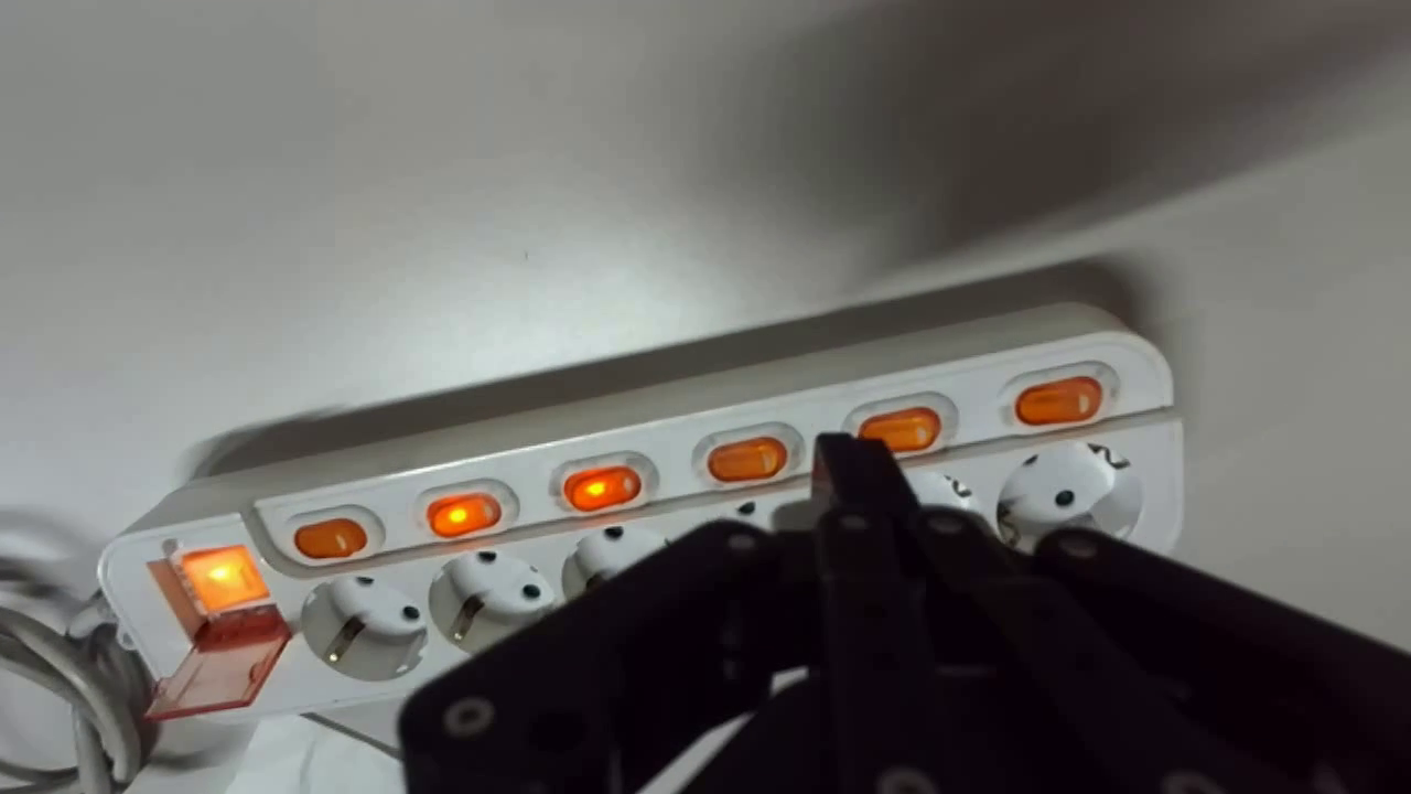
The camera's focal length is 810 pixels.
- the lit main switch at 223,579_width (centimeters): 2.2
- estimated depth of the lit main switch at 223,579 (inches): 9.8
